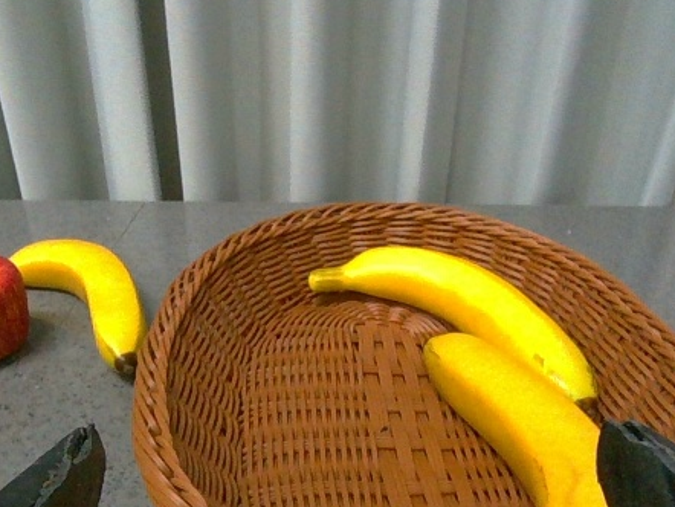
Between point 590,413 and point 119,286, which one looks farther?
point 119,286

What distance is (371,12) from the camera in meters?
0.61

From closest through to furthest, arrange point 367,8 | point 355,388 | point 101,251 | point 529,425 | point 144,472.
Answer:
point 144,472
point 529,425
point 355,388
point 101,251
point 367,8

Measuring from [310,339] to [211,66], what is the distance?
33.8 cm

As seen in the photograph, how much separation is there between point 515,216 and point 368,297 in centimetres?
27.5

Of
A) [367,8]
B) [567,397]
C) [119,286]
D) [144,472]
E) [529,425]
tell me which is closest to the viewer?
[144,472]

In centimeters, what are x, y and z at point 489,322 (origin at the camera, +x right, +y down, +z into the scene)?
(8.7, 4.1, 36.0)

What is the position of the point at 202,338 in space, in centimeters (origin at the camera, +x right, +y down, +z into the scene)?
(-7.4, 4.7, 32.7)

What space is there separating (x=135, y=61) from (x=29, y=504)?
1.867 feet

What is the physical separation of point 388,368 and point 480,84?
0.39 metres

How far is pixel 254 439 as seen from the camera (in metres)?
0.30

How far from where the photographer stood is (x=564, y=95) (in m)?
0.63

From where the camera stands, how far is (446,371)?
324 mm

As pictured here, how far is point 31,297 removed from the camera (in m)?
0.44

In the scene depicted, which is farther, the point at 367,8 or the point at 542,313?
the point at 367,8

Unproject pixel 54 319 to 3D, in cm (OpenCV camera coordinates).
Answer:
(-20.1, 4.7, 41.2)

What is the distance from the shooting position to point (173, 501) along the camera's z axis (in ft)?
0.62

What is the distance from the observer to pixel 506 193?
2.239 feet

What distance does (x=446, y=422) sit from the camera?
321mm

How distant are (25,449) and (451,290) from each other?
0.864 feet

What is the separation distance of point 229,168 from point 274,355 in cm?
33.8

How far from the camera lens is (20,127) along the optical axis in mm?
602

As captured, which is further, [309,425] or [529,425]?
[309,425]
